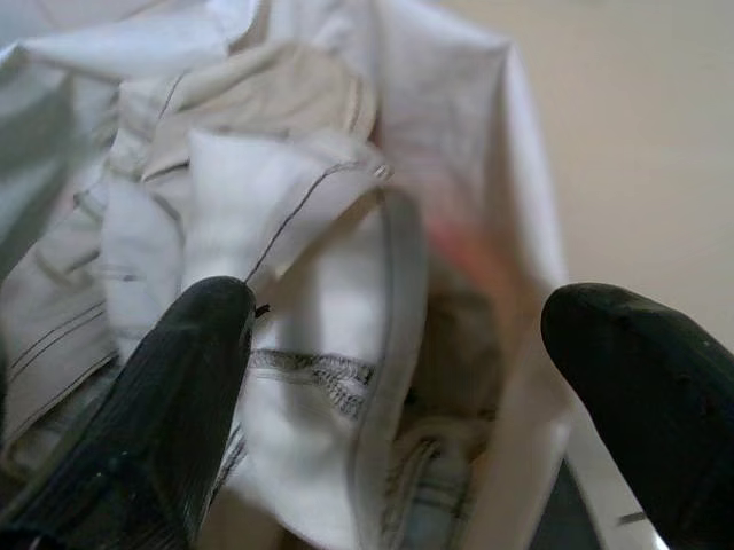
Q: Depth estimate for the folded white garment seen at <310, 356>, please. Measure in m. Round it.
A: 0.13 m
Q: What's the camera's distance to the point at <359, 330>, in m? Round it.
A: 0.14 m
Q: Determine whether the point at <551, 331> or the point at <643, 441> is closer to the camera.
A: the point at <643, 441>
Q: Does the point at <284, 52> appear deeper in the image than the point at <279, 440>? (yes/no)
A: yes
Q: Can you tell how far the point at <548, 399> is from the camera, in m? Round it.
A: 0.11 m
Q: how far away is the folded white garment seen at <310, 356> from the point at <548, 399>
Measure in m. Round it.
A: 0.06 m
